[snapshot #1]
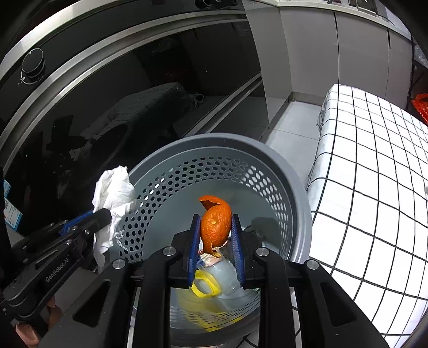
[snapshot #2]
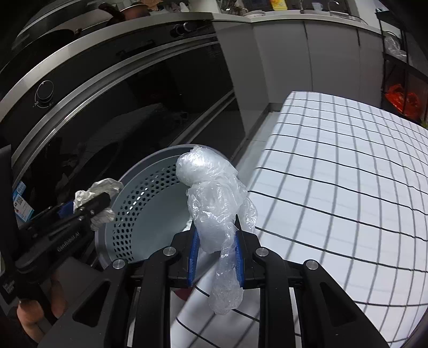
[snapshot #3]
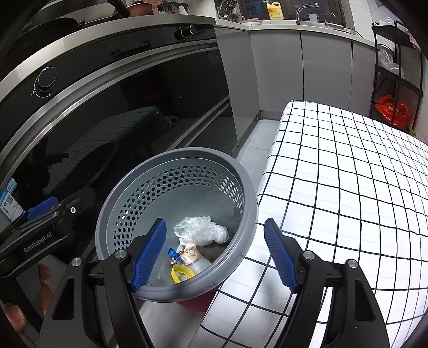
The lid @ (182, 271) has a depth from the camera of 13.9 inches.
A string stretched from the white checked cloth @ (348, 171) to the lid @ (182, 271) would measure 16.3 inches.
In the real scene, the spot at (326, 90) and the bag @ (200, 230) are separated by 45.8 inches, point to point.
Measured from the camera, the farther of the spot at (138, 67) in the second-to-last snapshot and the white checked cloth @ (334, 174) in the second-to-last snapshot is the spot at (138, 67) in the second-to-last snapshot.
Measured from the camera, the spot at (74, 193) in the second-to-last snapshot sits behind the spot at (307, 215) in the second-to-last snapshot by 4.0 inches.
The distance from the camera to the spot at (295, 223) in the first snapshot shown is 5.0 inches.
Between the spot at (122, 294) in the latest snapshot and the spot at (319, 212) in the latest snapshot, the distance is 8.9 inches.
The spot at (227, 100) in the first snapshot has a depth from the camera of 18.6 inches.
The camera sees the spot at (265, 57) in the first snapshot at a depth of 22.0 inches.
